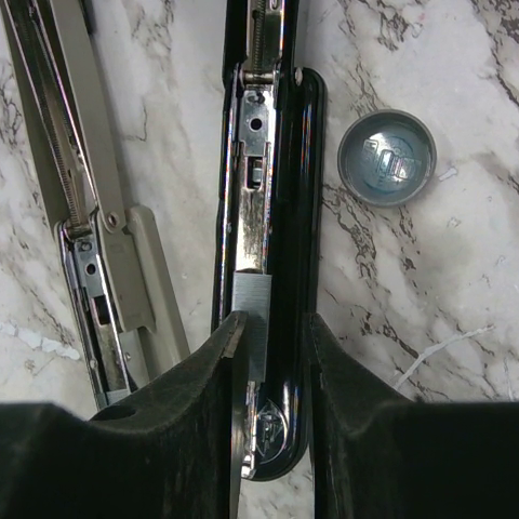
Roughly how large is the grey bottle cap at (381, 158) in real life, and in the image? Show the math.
True size ≈ 3.2 cm
Opposite edges: (337, 158), (435, 158)
Size in the image = 435 - 337 = 98 px
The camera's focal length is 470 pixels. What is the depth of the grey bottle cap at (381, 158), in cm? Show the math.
Distance from the camera = focal length * true size / size in the image = 470 * 3.2 / 98 = 15.3 cm
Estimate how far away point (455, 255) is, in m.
0.168
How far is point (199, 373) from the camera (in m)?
0.093
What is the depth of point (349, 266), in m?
0.177
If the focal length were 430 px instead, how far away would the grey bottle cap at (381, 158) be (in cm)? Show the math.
Distance from the camera = focal length * true size / size in the image = 430 * 3.2 / 98 = 14.0 cm
